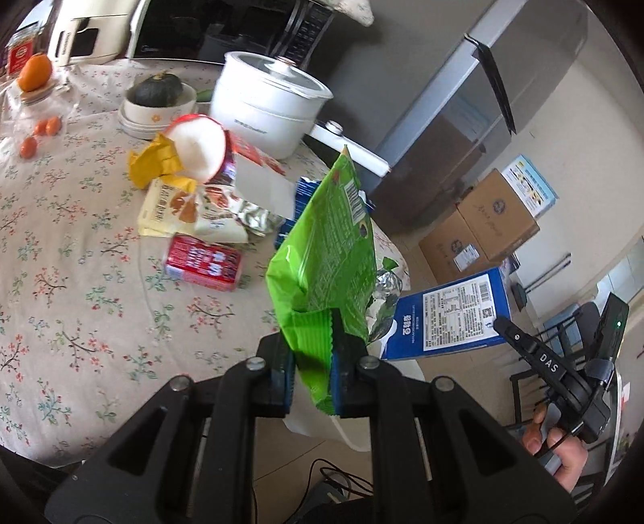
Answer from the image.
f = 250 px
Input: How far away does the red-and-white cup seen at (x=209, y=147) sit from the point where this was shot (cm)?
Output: About 32.3 centimeters
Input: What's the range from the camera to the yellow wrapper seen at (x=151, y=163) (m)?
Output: About 0.274 meters
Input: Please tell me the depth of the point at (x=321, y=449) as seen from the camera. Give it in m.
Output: About 0.475 meters
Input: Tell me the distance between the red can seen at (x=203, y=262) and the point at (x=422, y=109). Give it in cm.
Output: About 58.6 centimeters
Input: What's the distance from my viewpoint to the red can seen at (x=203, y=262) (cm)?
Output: About 24.6 centimeters
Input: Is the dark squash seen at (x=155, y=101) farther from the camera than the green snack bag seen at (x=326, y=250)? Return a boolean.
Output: True
